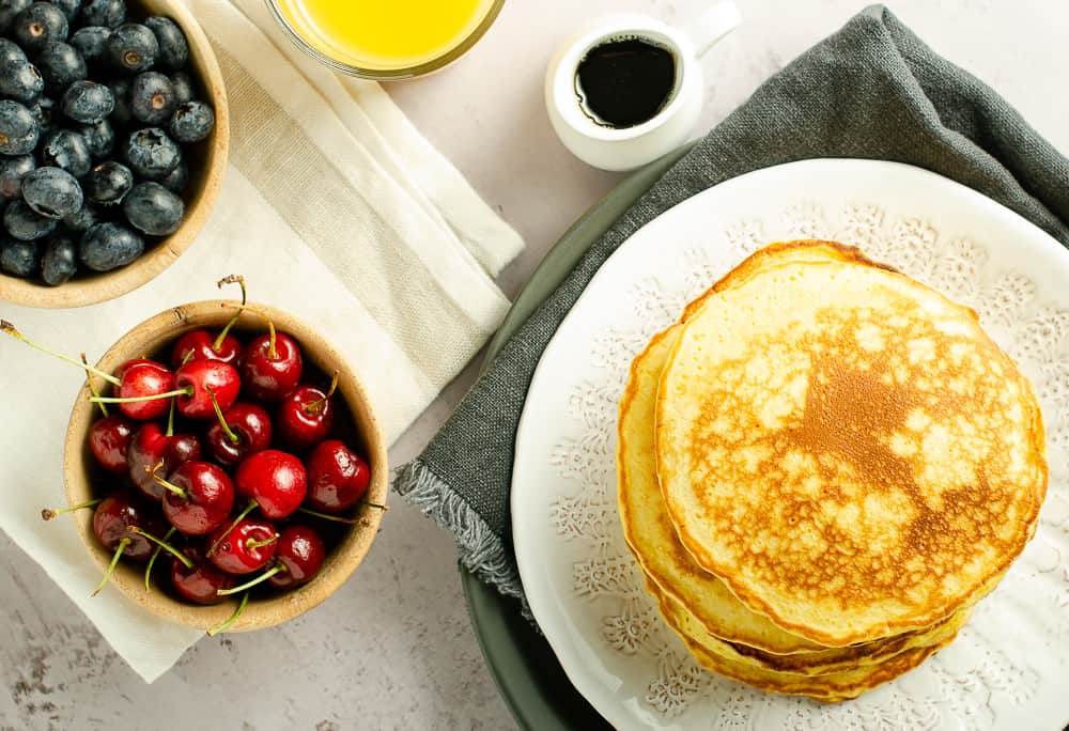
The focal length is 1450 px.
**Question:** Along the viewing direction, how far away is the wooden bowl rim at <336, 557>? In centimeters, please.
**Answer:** 50.4 cm.

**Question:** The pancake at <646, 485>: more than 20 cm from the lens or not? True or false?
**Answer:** true

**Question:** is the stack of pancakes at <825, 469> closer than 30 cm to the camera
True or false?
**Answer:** false

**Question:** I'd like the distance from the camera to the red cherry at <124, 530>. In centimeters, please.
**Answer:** The depth is 49.3 cm.

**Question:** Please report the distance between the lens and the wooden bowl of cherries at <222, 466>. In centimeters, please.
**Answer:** Its depth is about 49.7 cm.

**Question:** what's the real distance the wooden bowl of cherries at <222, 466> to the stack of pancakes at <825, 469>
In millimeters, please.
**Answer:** My estimate is 203 mm.

